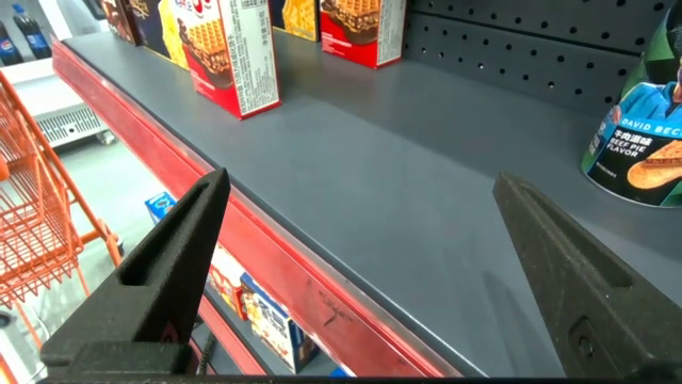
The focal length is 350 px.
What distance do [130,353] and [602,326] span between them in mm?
94

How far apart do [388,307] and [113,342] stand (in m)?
0.16

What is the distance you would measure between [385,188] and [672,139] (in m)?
0.18

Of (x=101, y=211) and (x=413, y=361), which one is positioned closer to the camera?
(x=413, y=361)

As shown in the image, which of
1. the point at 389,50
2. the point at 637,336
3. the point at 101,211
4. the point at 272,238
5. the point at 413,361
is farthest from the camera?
the point at 101,211

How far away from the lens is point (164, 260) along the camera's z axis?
0.08 metres

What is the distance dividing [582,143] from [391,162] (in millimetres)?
174

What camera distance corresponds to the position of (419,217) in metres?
0.24

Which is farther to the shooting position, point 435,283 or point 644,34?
point 644,34

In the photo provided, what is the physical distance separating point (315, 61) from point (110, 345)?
428mm

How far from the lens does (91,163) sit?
1648 millimetres

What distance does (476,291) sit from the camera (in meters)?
0.20

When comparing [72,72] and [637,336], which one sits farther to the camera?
[72,72]

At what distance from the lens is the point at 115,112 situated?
1.231 feet

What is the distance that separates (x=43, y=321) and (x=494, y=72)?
142.7 centimetres

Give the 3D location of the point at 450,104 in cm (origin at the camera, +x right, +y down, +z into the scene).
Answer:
(11.5, -8.9, 35.8)

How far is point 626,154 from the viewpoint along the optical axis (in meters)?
0.24

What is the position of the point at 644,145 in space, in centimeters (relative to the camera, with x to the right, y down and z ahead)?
(20.3, -2.9, 22.8)

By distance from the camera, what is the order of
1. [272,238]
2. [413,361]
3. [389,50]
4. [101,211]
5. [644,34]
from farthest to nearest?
[101,211]
[389,50]
[644,34]
[272,238]
[413,361]

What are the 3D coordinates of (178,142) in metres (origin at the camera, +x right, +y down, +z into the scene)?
(-0.138, -0.041, 0.299)

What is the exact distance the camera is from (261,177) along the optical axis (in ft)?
0.90

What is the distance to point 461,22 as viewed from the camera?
1.289ft

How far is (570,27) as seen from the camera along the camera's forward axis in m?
0.33
